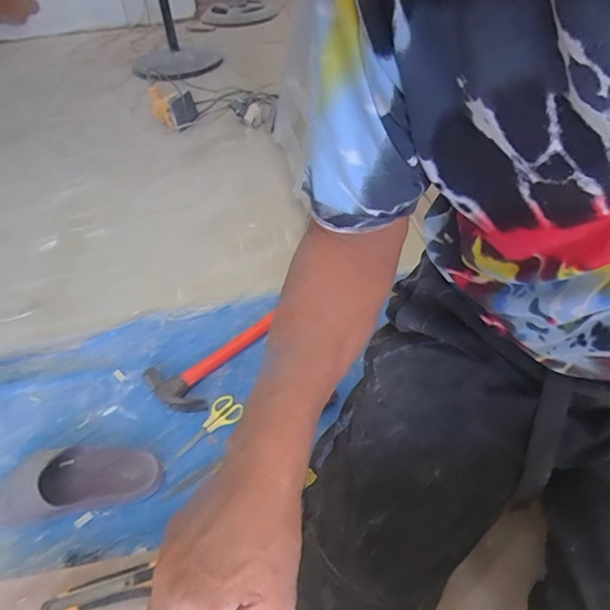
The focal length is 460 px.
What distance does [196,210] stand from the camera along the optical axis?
118.7cm

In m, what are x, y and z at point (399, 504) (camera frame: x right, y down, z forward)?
(0.088, 0.186, 0.425)

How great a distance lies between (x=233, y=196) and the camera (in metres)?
1.211

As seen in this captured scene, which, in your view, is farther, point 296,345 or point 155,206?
point 155,206

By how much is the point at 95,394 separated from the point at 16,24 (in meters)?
1.926

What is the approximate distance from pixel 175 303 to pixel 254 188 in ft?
1.413

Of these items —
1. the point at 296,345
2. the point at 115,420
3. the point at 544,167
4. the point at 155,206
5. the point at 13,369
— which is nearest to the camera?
the point at 544,167

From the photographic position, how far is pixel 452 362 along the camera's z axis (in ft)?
1.418

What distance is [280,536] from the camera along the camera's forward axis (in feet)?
0.897

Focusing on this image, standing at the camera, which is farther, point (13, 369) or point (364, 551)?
point (13, 369)

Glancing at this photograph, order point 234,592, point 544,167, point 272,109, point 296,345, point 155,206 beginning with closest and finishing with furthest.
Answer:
point 544,167 < point 234,592 < point 296,345 < point 155,206 < point 272,109

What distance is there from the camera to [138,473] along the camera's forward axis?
0.666 meters

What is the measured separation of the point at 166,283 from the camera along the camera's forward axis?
3.173 ft

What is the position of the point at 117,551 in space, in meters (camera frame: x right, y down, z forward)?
(-0.248, 0.327, 0.604)

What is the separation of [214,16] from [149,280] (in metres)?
1.865

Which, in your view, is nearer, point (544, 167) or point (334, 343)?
point (544, 167)

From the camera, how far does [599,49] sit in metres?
0.170

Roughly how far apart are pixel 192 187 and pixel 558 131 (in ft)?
3.879

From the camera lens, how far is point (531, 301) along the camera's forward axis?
14.00 inches

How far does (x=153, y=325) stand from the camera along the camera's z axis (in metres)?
0.892

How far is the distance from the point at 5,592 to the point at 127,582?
0.153 meters

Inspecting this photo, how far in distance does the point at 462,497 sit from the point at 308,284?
257 mm

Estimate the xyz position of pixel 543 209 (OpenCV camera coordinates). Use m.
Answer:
(0.135, -0.054, 0.257)
